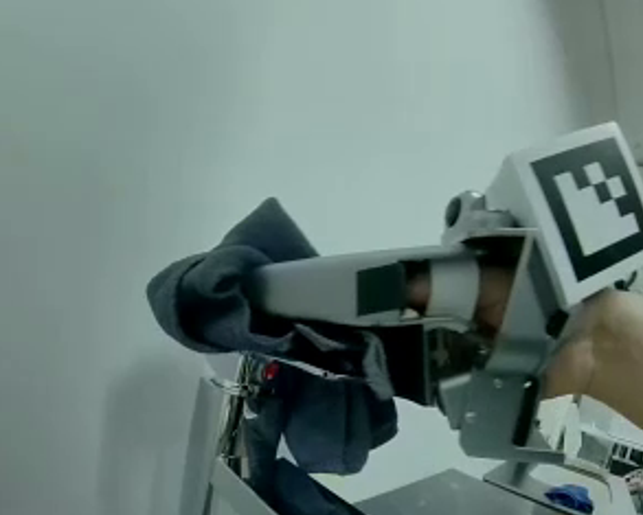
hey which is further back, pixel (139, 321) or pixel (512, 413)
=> pixel (139, 321)
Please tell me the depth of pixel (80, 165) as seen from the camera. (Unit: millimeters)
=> approx. 175 mm
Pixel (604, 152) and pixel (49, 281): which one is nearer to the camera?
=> pixel (604, 152)
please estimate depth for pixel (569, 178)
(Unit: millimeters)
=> approx. 117 mm
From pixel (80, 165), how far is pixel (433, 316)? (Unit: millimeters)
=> approx. 203 mm
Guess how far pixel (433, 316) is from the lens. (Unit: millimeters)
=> approx. 137 mm
